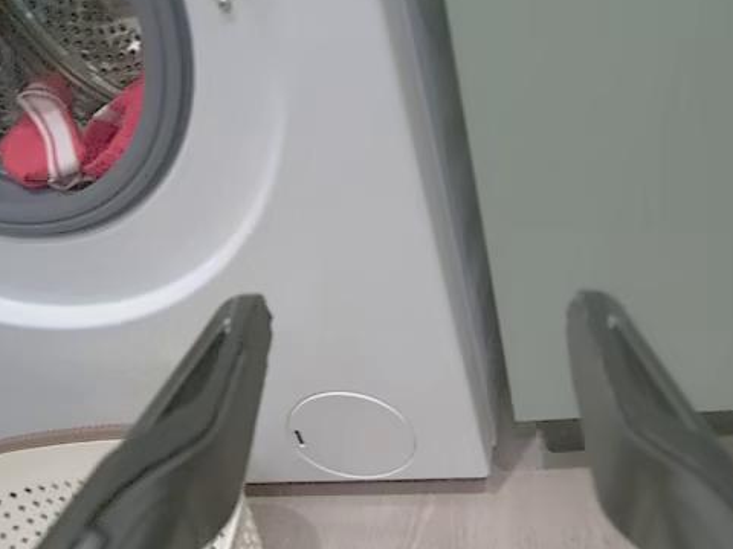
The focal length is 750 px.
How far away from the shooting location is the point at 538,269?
56.3cm

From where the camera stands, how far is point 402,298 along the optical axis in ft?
1.92

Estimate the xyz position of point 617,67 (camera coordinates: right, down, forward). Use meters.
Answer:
(0.161, -0.132, 0.466)

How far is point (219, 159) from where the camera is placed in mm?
564

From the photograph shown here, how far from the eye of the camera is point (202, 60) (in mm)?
520

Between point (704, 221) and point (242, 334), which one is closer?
point (242, 334)

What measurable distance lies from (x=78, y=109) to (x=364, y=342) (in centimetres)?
33.3

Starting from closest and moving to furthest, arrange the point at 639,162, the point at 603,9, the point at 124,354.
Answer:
the point at 603,9 → the point at 639,162 → the point at 124,354

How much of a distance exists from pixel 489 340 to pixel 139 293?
0.30 metres

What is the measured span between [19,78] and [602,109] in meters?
0.51

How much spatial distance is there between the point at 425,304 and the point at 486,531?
24.6 centimetres

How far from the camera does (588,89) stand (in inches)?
18.78

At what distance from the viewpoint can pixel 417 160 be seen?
0.51 metres

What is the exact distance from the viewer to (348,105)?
497mm

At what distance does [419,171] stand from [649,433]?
0.45 m

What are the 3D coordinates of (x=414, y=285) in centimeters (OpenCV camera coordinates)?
(3.8, 0.9, 57.7)

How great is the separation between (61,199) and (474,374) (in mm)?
368

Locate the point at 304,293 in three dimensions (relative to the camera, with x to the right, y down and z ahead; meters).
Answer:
(-0.048, 0.015, 0.599)

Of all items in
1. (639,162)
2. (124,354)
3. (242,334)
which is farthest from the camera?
(124,354)

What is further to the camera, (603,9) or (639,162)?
(639,162)

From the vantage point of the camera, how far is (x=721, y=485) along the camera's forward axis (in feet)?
0.24

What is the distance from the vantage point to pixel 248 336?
0.337 ft

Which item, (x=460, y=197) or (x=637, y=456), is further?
(x=460, y=197)
